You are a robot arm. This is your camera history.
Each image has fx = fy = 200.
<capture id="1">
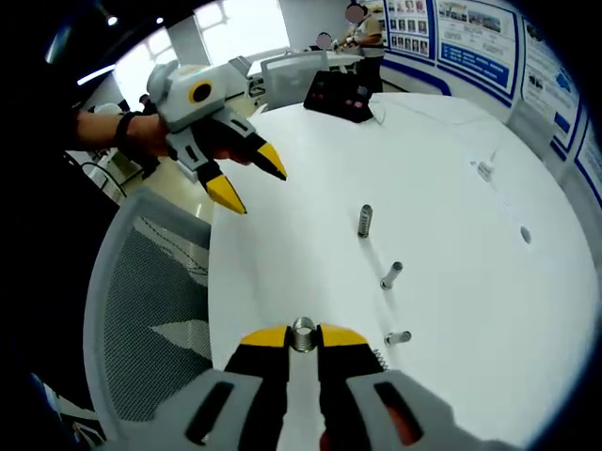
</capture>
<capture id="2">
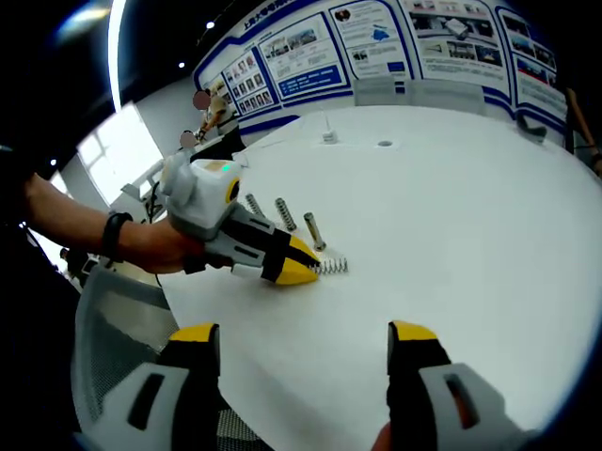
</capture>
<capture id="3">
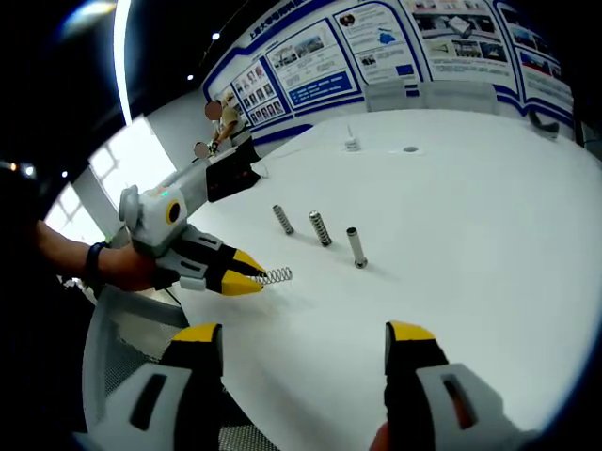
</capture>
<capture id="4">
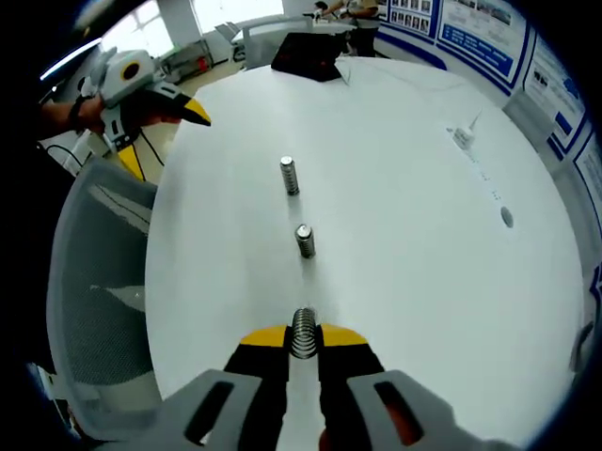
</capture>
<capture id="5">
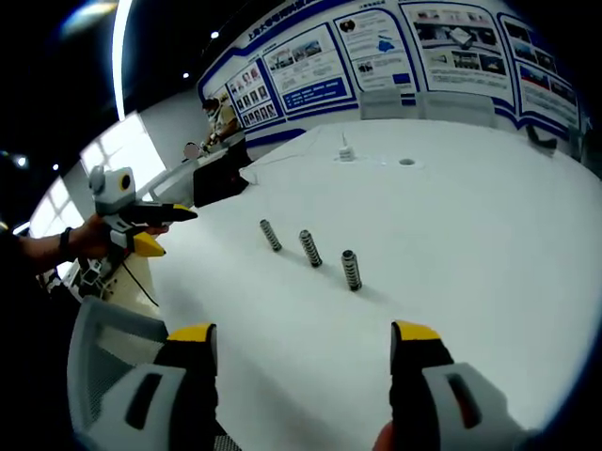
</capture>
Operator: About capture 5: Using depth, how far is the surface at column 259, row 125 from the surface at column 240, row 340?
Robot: Close to 3.584 m.
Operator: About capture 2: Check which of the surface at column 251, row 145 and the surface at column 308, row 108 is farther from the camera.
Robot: I'd go with the surface at column 308, row 108.
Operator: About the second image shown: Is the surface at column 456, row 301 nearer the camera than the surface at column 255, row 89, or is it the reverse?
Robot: That's the surface at column 456, row 301.
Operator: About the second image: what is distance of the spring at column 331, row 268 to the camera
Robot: Somewhere near 0.239 m.
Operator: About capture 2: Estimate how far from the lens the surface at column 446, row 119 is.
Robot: About 0.510 m from the camera.
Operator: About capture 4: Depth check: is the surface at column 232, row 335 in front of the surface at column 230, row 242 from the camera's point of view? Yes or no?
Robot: yes
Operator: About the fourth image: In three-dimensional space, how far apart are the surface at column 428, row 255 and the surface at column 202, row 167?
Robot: Best guess: 0.358 m.
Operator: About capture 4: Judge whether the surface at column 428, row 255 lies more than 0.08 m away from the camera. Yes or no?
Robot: yes
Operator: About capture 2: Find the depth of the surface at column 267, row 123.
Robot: I'd estimate 3.022 m.
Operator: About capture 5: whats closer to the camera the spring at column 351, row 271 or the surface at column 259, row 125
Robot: The spring at column 351, row 271 is the nearer one.
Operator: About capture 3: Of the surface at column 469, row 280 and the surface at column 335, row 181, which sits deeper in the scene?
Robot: The surface at column 335, row 181.
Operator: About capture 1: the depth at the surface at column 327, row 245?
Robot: 0.275 m.
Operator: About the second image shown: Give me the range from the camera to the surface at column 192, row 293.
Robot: I'd say 0.282 m.
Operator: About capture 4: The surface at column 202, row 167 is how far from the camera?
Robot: Somewhere near 0.288 m.
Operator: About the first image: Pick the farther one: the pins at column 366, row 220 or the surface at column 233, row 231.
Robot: The surface at column 233, row 231 is more distant.
